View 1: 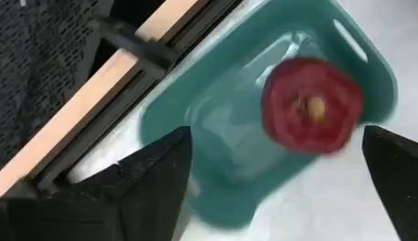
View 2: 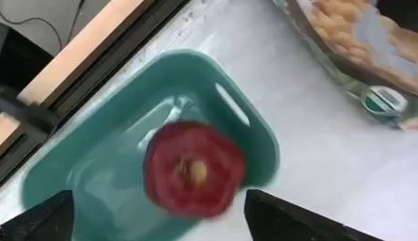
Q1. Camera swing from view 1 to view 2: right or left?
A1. Right.

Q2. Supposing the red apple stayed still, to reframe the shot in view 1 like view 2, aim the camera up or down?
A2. Up.

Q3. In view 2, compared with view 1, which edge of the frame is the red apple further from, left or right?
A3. Right.

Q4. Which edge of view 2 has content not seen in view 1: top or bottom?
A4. Top.

